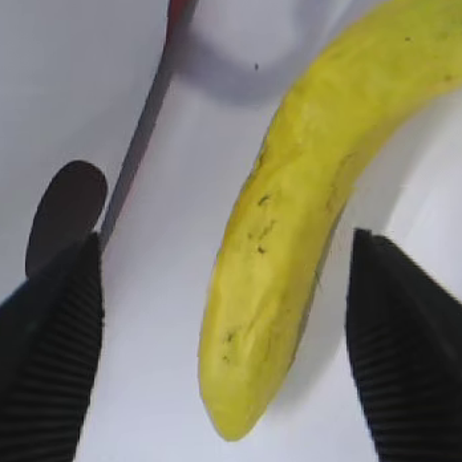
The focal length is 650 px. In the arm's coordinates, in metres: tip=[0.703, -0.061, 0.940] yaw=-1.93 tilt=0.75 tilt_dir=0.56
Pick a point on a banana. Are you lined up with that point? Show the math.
Banana: at (357, 153)
Spot straight below the gripper: (429, 216)
Gap right in the image ≈ -0.013 m
Gap up in the image ≈ 0.022 m
Image right, in the arm's axes = (cos(yaw), sin(yaw)) = (cos(-1.93), sin(-1.93)) = (-0.352, -0.936)
Image up, in the arm's axes = (-sin(yaw), cos(yaw)) = (0.936, -0.352)
Move = gap right × image right + gap up × image up = -0.013 × (-0.352, -0.936) + 0.022 × (0.936, -0.352) = (0.025, 0.004) m
New position = tip + move = (0.703, -0.061) + (0.025, 0.004) = (0.728, -0.057) m
Distance to move = √(0.025² + 0.004²) = 0.025 m
Lined up (within 0.02 m)? 0.025 ≥ 0.02, so no
